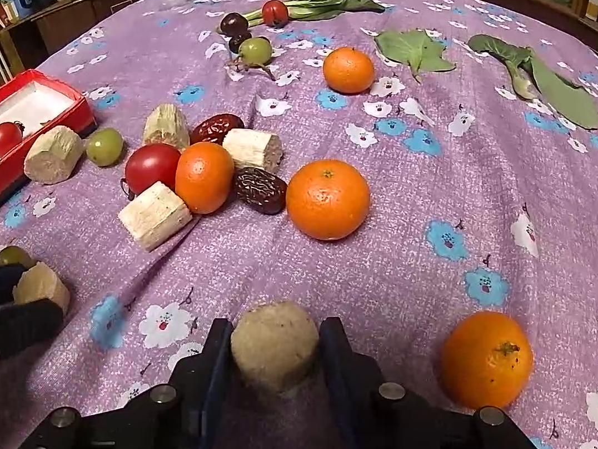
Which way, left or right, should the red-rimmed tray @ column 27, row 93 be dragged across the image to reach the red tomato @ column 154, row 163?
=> right
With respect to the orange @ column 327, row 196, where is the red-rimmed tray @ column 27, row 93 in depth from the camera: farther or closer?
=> farther
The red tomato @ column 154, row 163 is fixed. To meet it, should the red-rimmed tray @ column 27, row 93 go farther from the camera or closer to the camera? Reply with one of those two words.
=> closer
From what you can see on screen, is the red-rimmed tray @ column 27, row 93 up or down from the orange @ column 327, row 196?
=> up
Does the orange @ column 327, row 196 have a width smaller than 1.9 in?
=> Yes
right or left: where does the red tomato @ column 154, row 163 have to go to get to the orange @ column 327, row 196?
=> right
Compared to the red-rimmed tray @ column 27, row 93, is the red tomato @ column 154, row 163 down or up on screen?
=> down
